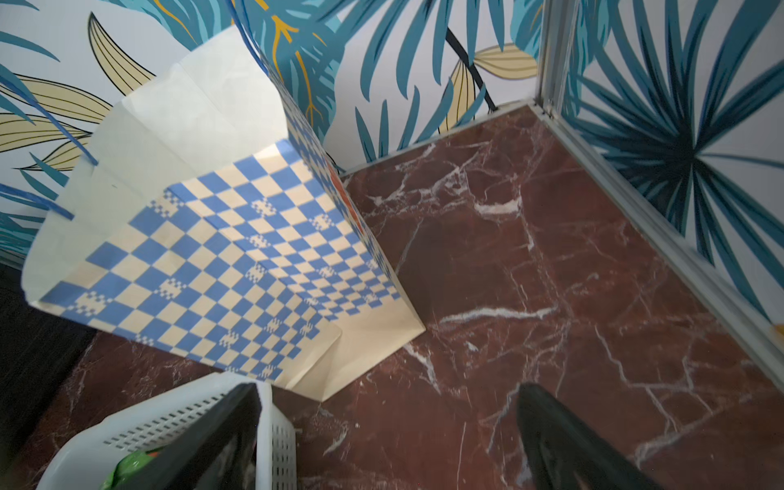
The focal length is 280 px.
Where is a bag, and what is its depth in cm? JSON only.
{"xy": [216, 256], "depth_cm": 17.8}
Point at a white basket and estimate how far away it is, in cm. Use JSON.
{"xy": [143, 427], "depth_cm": 29.4}
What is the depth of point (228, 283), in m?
0.190
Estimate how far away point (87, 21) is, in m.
0.371
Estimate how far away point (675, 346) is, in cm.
26.3
